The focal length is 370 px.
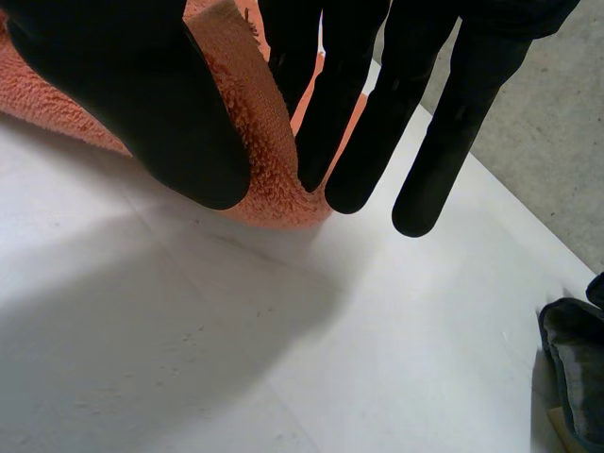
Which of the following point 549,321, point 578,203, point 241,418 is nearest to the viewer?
point 241,418

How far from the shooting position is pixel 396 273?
0.784ft

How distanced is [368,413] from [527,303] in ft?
0.78

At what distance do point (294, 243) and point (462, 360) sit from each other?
0.12m

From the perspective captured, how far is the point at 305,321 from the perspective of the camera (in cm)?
17.1

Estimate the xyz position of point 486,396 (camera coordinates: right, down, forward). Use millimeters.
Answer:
(108, 100, 212)

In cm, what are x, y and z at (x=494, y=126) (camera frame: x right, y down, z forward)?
(32.5, -16.1, 61.4)

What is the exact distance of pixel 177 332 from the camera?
0.441 ft

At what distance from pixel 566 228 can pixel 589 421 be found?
0.48 metres

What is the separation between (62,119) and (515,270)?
382mm

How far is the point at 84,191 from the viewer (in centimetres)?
15.0

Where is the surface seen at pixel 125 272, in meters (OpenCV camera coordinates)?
(-0.065, 0.018, 0.138)

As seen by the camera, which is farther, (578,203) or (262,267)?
(578,203)

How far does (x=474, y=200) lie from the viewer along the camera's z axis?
17.15 inches

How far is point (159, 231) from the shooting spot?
156 mm

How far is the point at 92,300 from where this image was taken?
126mm

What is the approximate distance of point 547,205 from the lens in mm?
601

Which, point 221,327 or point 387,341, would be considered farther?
point 387,341

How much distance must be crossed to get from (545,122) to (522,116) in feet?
0.11

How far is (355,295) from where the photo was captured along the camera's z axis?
202mm

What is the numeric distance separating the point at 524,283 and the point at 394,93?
30.6cm

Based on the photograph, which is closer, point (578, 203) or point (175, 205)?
point (175, 205)

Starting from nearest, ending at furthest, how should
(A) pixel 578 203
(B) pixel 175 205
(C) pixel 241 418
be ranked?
(C) pixel 241 418 < (B) pixel 175 205 < (A) pixel 578 203
